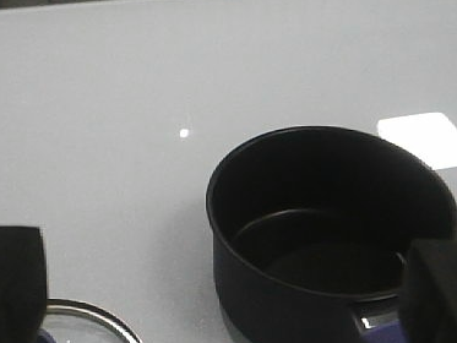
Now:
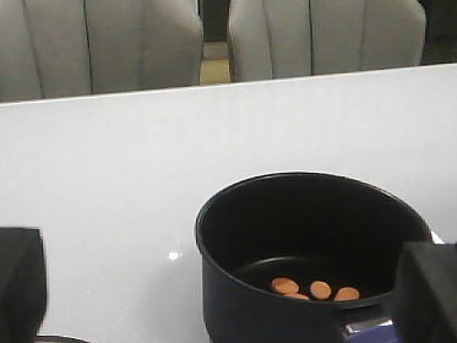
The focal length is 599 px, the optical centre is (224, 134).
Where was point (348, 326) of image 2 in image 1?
[364, 319]
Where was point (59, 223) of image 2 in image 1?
[65, 162]
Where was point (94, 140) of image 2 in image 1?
[100, 58]
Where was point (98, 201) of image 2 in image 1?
[105, 134]
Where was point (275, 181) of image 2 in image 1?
[290, 137]
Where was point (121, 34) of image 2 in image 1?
out of view
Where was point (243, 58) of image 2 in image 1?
out of view
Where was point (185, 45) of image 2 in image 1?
out of view
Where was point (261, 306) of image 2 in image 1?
[274, 295]
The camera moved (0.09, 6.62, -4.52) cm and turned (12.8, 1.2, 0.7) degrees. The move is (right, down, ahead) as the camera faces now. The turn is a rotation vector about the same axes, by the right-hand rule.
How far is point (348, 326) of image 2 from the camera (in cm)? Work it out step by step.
Same point in image 1: (364, 319)
Lens distortion: small
Corrected for the turn = (364, 319) rotated by (-12.8, -1.2, -0.7) degrees = (368, 476)
Parallax in y = 476 − 326 = 150 px
Pixels from centre = 476 − 134 = 342 px
Depth = (focal length × move down − pixels from centre × move ahead) / parallax = (599 × 6.62 − 342 × (-4.52)) / 150 = (3965.38 − (-1545.84)) / 150 = 5511.22 / 150 = 36.7 cm
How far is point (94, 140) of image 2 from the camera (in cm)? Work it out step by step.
Same point in image 1: (100, 58)
Lens distortion: small
Corrected for the turn = (100, 58) rotated by (-12.8, -1.2, -0.7) degrees = (87, 194)
Parallax in y = 194 − 140 = 54 px
Pixels from centre = 194 − 134 = 60 px
Depth = (focal length × move down − pixels from centre × move ahead) / parallax = (599 × 6.62 − 60 × (-4.52)) / 54 = (3965.38 − (-271.2)) / 54 = 4236.58 / 54 = 78.5 cm
